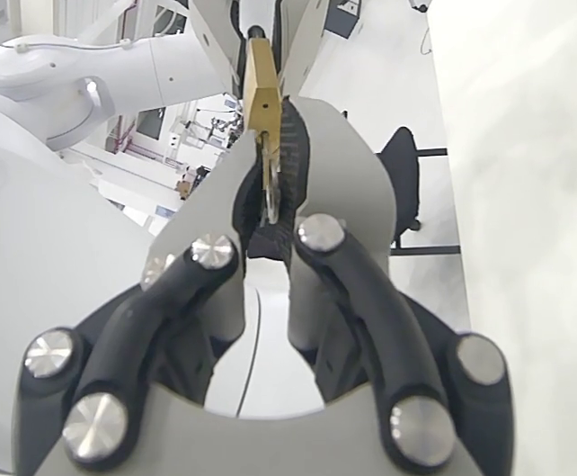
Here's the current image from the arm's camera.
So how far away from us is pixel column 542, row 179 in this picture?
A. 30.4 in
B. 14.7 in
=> B. 14.7 in
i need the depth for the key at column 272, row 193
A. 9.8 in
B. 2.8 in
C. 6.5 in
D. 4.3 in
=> D. 4.3 in
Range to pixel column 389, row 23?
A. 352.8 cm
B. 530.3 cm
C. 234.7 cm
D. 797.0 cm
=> A. 352.8 cm
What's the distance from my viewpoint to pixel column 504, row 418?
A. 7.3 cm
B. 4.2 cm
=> A. 7.3 cm
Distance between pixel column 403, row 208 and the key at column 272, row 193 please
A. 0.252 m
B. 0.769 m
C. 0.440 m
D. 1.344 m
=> D. 1.344 m
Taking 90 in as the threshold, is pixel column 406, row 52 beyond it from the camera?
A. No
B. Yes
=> B. Yes
